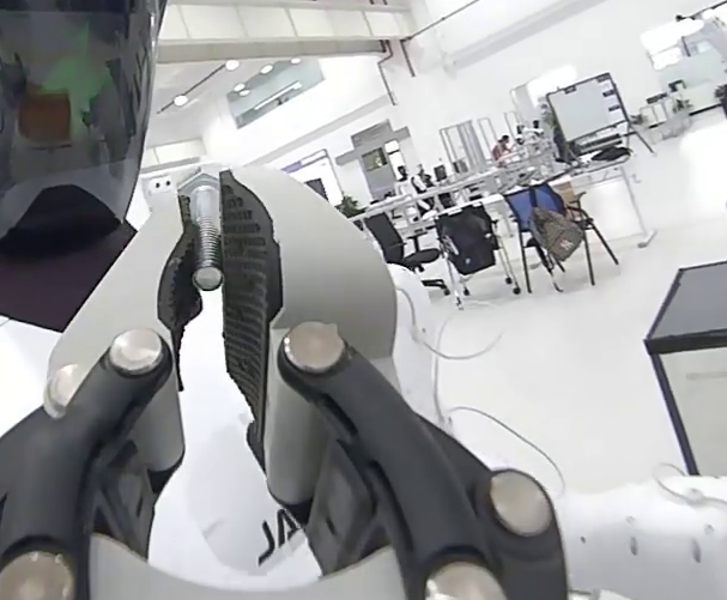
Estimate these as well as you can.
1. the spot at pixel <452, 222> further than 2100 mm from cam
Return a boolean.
true
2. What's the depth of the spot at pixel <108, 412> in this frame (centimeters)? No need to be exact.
around 8 cm
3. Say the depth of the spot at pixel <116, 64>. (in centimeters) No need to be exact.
around 27 cm
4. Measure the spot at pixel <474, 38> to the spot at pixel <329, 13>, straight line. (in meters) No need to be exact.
around 1.84 m
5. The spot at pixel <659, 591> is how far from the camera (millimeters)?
around 537 mm
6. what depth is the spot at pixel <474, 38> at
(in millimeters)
around 7080 mm
